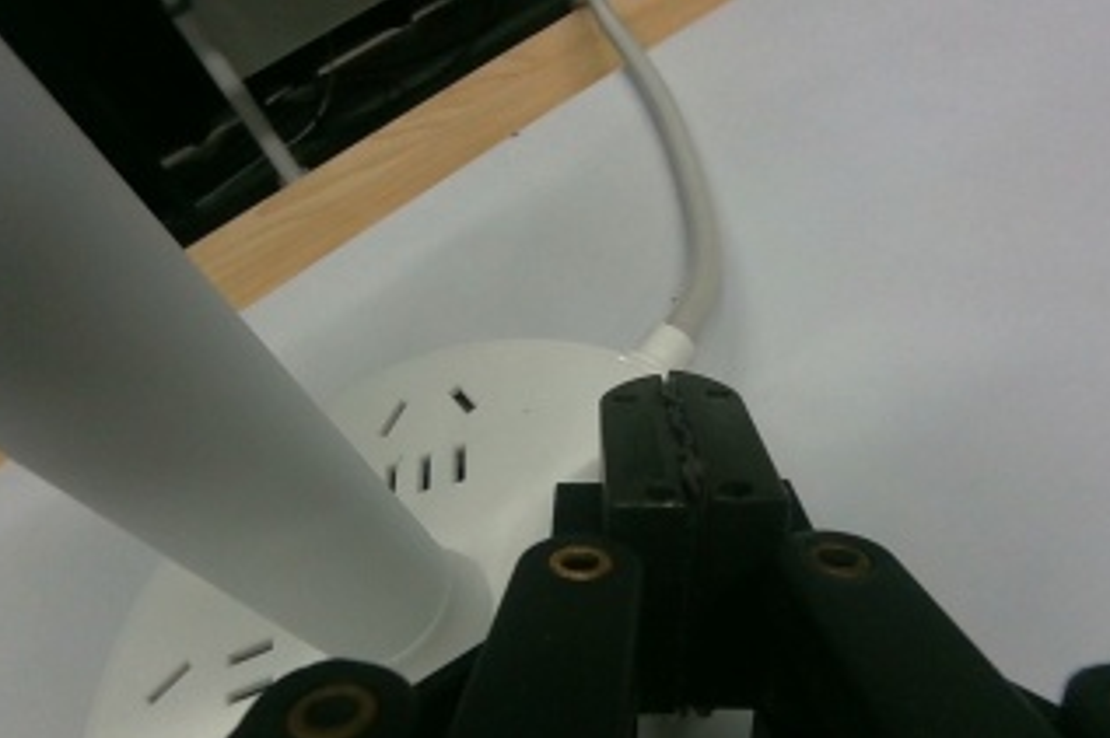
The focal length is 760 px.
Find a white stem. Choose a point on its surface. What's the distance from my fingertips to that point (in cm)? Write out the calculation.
Where the fingertips would meet: pixel (656, 467), depth ≈ 11.4 cm
White stem: pixel (78, 327), depth ≈ 5.7 cm
Forward = object depth − fingertip depth = 5.7 − 11.4 = -5.7 cm
Right of the fingertips ≈ -4.8 cm
Down from the fingertips ≈ -1.4 cm
Total distance = √(forward² + right² + down²) = √((-5.7)² + (-4.8)² + (-1.4)²) = 7.6 cm
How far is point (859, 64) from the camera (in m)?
0.22
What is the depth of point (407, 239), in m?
0.23
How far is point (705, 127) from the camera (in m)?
0.22
